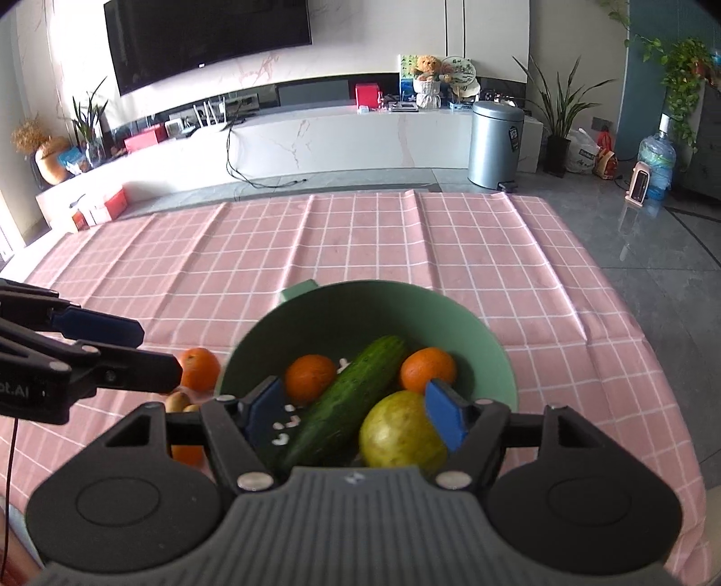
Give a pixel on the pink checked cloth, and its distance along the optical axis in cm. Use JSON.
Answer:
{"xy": [406, 234], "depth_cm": 47.3}

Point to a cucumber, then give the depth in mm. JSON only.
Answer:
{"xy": [347, 397], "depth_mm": 237}

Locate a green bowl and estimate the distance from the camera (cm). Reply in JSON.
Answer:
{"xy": [374, 297], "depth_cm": 28.1}

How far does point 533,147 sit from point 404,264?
162.2 centimetres

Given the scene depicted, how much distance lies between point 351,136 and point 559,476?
5.709 ft

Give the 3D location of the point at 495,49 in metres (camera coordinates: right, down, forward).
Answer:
(0.772, -1.405, 1.352)

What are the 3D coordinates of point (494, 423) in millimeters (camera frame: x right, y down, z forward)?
(36, 31, 79)

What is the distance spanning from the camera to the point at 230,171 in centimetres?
166.5

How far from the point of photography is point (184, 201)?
1.638 metres

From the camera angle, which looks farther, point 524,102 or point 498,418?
point 524,102

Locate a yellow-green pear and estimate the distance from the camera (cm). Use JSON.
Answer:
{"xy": [397, 433], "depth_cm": 20.1}

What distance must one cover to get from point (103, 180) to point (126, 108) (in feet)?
1.628

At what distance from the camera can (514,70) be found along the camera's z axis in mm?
1424

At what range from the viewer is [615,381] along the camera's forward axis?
0.267 meters

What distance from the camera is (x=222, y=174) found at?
1673 millimetres

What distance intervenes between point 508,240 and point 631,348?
23.5cm

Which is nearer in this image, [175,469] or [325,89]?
[175,469]

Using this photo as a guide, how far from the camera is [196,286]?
423 millimetres

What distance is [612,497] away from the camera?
4.2cm

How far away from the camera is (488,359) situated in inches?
9.06

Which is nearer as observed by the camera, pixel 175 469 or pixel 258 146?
pixel 175 469
